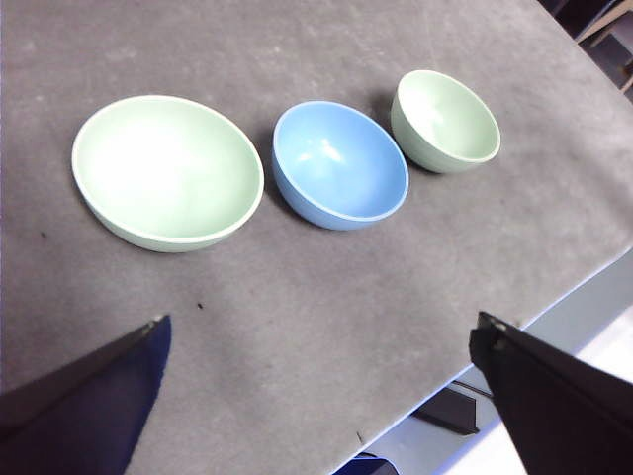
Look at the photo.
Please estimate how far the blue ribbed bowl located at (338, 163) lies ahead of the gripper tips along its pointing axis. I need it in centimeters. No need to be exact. 36 centimeters along the approach axis.
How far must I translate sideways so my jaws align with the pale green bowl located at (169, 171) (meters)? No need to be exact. From here, 0.13 meters left.
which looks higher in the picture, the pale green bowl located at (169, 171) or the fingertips In the picture, the pale green bowl located at (169, 171) appears higher than the fingertips.
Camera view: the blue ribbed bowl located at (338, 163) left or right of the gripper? Right, as far as I can tell.
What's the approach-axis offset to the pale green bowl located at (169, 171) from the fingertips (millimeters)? 271 millimeters in the pointing direction.
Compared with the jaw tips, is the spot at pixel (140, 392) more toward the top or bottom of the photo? The spot at pixel (140, 392) is closer to the bottom edge than the jaw tips.
